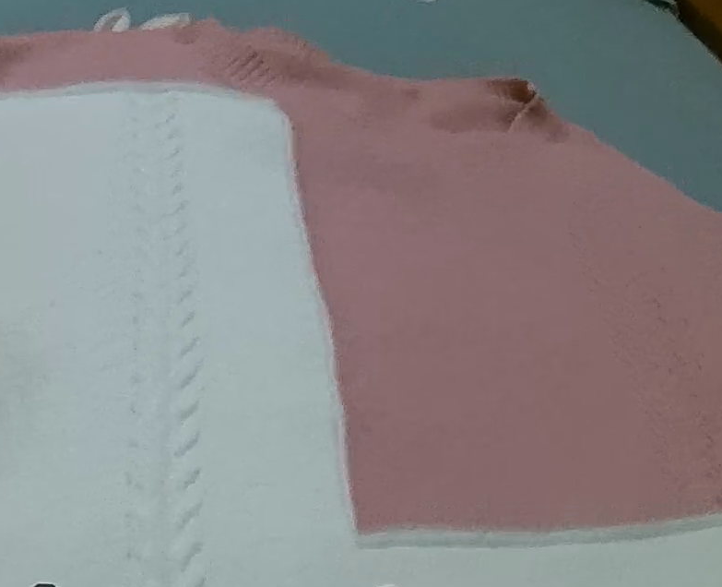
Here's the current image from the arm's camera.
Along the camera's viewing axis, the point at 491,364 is 245 millimeters out.
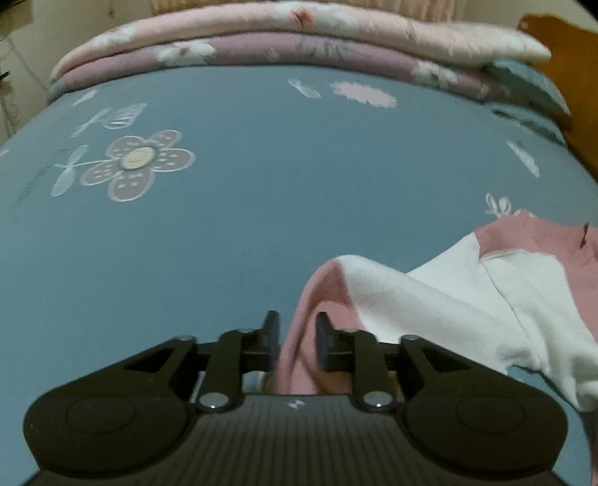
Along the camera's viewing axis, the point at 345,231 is 252 millimeters out.
